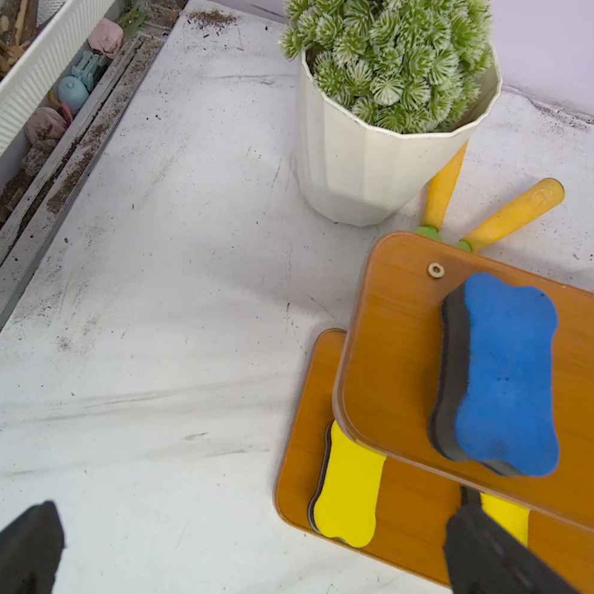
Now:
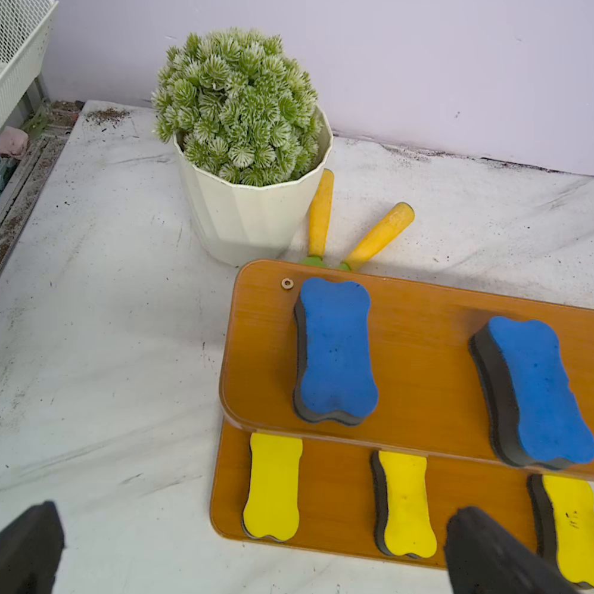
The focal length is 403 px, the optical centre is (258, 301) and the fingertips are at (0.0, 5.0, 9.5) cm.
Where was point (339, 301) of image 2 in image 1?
[516, 313]
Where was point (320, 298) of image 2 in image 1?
[491, 304]
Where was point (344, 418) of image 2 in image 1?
[500, 468]
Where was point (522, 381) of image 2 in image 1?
out of view
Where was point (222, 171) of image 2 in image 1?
[357, 107]
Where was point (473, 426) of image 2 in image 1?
out of view
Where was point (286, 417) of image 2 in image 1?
[418, 446]
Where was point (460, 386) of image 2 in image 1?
out of view
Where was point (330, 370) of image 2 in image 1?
[497, 405]
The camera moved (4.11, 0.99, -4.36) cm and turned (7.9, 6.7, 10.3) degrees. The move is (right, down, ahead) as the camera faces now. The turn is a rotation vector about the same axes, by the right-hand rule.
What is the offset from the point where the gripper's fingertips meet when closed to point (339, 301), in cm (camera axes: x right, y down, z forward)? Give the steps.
Match in image 1: (516, 313)
Lens distortion: small
With the camera's turn undone = (516, 313) rotated by (-7.9, -6.7, -10.3) degrees = (458, 326)
Parallax in x = 458 − 339 = 119 px
Pixels from centre = 458 − 258 = 200 px
Depth = (focal length × move right − pixels from centre × move ahead) ÷ parallax = (403 × 4.11 − 200 × (-4.36)) ÷ 119 = (1656.33 − (-872)) ÷ 119 = 2528.33 ÷ 119 = 21.2 cm
Right of the camera = (x − centre x) × depth ÷ focal length = (339 − 258) × 21.2 ÷ 403 = 4.3 cm
Down from the camera = (y − centre y) × depth ÷ focal length = (301 − 301) × 21.2 ÷ 403 = 0.0 cm
Offset = (right, down, depth) − fingertips = (4.3, 0.0, 21.2) − (0.0, 5.0, 9.5) = (4.3, -5.0, 11.7) cm
Between the fingers? no
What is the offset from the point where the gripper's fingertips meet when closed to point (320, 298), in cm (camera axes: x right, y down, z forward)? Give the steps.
Match in image 1: (491, 304)
Lens distortion: small
With the camera's turn undone = (491, 304) rotated by (-7.9, -6.7, -10.3) degrees = (435, 322)
Parallax in x = 435 − 320 = 115 px
Pixels from centre = 435 − 258 = 177 px
Depth = (focal length × move right − pixels from centre × move ahead) ÷ parallax = (403 × 4.11 − 177 × (-4.36)) ÷ 115 = (1656.33 − (-771.72)) ÷ 115 = 2428.05 ÷ 115 = 21.1 cm
Right of the camera = (x − centre x) × depth ÷ focal length = (320 − 258) × 21.1 ÷ 403 = 3.2 cm
Down from the camera = (y − centre y) × depth ÷ focal length = (298 − 301) × 21.1 ÷ 403 = -0.2 cm
Offset = (right, down, depth) − fingertips = (3.2, -0.2, 21.1) − (0.0, 5.0, 9.5) = (3.2, -5.2, 11.6) cm
Between the fingers? no
